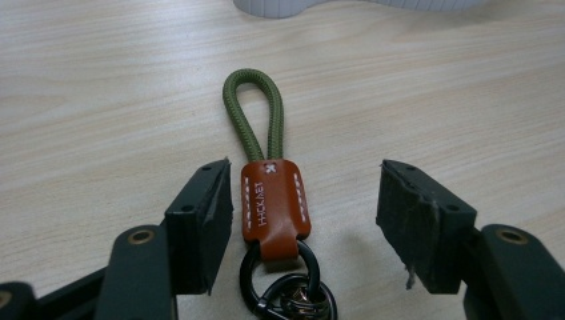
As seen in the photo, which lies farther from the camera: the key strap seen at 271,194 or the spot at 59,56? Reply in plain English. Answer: Probably the spot at 59,56.
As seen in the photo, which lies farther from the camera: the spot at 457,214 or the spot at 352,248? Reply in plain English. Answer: Probably the spot at 352,248.
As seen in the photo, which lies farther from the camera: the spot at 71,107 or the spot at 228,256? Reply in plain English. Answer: Probably the spot at 71,107.
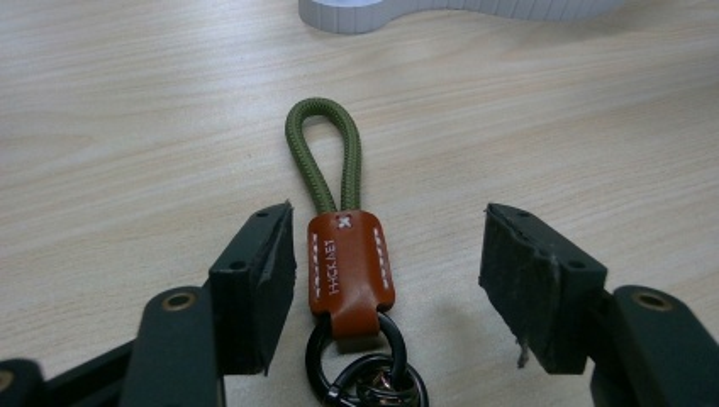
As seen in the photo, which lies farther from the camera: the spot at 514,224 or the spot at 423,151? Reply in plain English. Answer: Probably the spot at 423,151.
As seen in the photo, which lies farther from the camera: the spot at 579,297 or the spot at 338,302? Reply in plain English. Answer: Probably the spot at 338,302.
